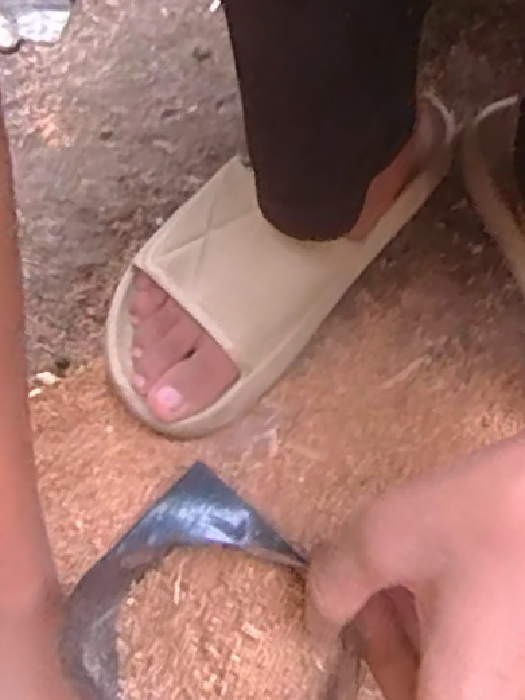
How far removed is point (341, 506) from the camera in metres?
0.399

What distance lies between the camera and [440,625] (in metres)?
0.227

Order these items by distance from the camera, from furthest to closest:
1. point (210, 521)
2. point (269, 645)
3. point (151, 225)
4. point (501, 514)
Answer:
point (151, 225)
point (210, 521)
point (269, 645)
point (501, 514)

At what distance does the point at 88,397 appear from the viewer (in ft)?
1.512

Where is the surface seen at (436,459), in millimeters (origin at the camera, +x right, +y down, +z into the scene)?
(92, 58, 407)

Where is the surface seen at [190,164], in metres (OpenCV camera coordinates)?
(-0.048, -0.124, 0.536)

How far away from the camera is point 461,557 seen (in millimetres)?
228

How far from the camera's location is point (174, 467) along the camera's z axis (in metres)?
0.436

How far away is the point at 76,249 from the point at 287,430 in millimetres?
185

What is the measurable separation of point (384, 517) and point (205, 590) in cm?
9.9

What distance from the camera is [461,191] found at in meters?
0.505

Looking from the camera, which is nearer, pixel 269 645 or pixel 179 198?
pixel 269 645

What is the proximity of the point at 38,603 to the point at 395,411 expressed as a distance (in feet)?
0.695

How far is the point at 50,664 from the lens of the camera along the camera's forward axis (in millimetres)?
329

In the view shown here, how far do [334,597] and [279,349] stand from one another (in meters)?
0.200

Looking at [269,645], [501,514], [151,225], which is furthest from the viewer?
[151,225]

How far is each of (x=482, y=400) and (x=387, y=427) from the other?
0.205 ft

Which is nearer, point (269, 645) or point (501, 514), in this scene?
point (501, 514)

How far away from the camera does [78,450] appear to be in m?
0.451

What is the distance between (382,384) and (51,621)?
0.734 feet

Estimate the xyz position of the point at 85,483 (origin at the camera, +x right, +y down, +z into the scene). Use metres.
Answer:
(-0.098, 0.074, 0.440)

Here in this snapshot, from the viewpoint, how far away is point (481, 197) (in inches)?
18.66

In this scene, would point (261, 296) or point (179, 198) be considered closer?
point (261, 296)
